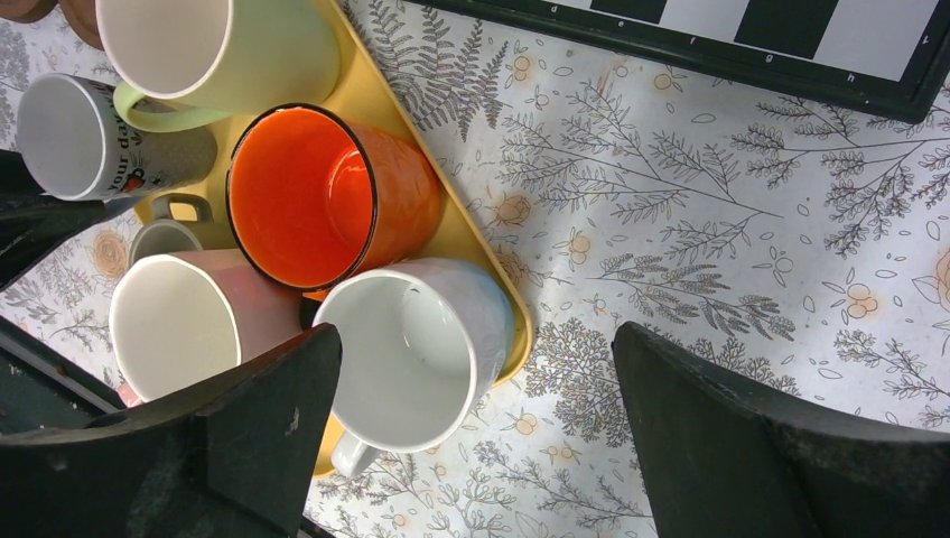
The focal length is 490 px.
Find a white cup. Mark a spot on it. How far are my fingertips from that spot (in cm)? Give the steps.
Where the fingertips would meet: pixel (477, 334), depth ≈ 14.9 cm
White cup: pixel (203, 314), depth ≈ 25.3 cm
Forward = object depth − fingertip depth = 25.3 − 14.9 = 10.4 cm
Right of the fingertips ≈ -14.5 cm
Down from the fingertips ≈ 0.3 cm
Distance = √(forward² + right² + down²) = √(10.4² + (-14.5)² + 0.3²) = 17.8 cm
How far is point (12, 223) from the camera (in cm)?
26.7
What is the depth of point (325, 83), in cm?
29.7
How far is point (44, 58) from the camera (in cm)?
38.6
